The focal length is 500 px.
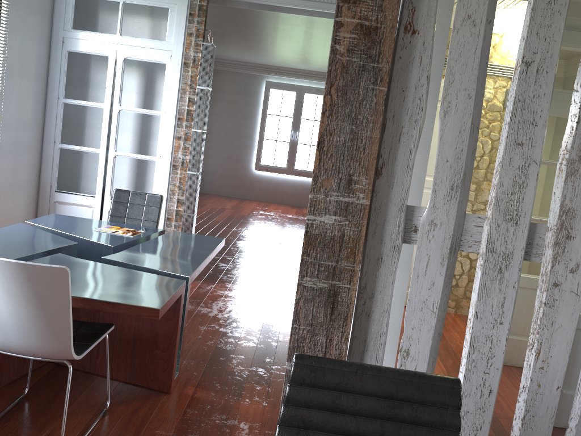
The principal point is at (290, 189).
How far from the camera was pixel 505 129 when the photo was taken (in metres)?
1.48

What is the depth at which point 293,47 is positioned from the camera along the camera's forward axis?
8320mm

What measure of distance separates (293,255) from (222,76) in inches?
230

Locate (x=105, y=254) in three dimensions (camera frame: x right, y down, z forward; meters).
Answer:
(-1.26, 0.44, 3.42)

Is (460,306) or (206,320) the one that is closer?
(206,320)

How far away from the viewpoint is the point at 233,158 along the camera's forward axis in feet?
37.2

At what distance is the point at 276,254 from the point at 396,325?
482 cm

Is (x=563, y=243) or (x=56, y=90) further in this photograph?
(x=56, y=90)

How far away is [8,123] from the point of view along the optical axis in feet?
14.0

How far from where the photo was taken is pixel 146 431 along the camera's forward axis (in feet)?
8.26

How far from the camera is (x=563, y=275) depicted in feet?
4.93

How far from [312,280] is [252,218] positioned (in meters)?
7.51

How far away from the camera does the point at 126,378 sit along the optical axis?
2941 mm

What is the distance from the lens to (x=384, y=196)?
1.51m

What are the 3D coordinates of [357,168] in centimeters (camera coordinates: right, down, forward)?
(20, -6, 146)

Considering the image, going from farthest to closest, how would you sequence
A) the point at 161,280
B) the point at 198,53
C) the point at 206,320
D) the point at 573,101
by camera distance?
the point at 198,53 > the point at 206,320 > the point at 161,280 > the point at 573,101

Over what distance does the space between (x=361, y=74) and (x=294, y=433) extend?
97 cm

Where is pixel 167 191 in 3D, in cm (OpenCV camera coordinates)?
(-117, 2, 479)

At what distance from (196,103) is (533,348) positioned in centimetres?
378

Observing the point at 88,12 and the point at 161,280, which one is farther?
the point at 88,12

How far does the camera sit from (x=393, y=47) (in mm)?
1423

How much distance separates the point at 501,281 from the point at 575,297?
0.73 feet

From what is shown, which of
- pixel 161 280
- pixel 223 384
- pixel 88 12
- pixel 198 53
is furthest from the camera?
pixel 88 12
